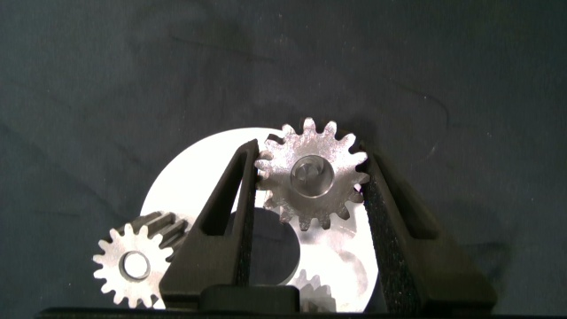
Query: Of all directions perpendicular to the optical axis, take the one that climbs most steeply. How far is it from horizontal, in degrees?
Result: 4°.
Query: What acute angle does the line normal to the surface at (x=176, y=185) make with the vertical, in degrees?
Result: 1°.
